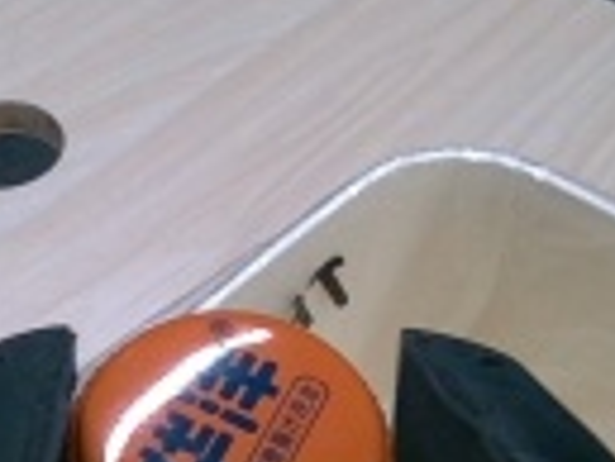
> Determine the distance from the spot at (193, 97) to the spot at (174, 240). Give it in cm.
Somewhere around 7.7 centimeters.
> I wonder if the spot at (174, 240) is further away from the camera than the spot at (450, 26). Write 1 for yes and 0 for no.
0
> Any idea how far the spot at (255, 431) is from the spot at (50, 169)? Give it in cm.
Estimated: 32.9 centimeters.
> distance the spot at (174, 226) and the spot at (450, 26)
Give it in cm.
They're about 16.6 centimeters apart.
